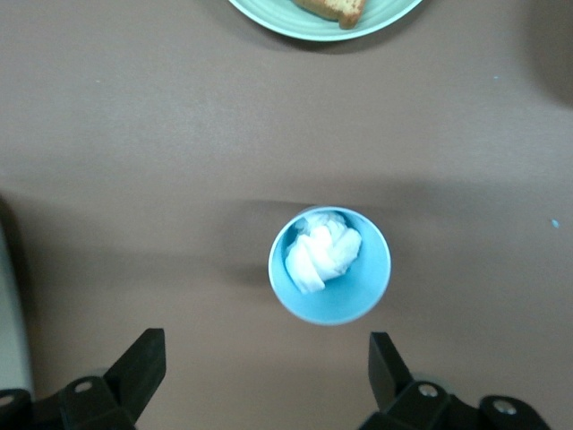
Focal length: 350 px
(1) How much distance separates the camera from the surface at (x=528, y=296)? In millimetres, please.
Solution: 307 mm
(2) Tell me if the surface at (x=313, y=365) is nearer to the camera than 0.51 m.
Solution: Yes
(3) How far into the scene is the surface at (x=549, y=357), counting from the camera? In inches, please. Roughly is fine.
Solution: 12 in
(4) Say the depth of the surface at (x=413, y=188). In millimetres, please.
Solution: 292 mm
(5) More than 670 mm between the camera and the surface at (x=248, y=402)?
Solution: No
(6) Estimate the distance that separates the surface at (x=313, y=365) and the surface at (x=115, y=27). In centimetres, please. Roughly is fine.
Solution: 33 cm
